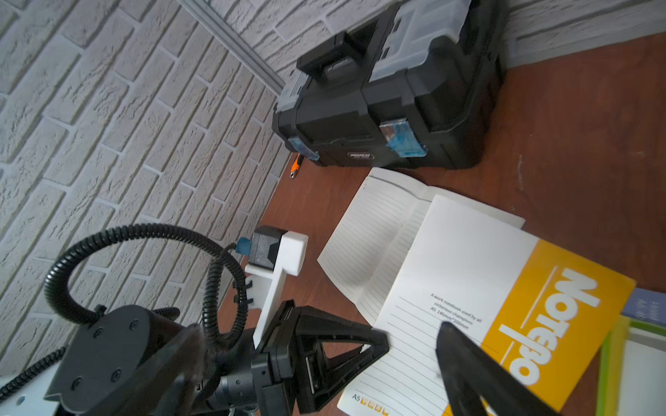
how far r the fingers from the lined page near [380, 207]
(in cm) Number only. 35.9
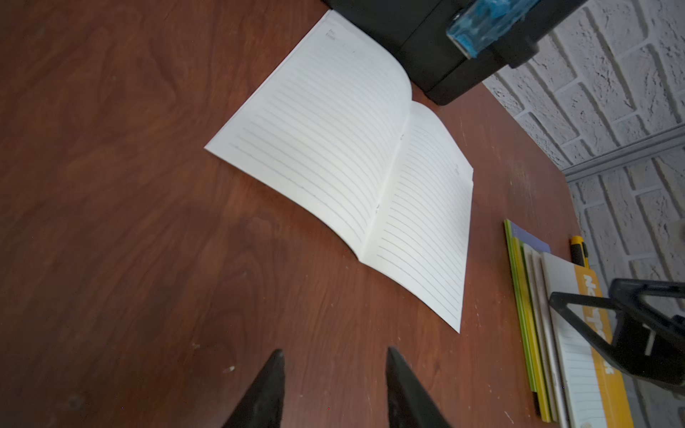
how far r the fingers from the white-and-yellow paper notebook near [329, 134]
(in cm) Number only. 17.3
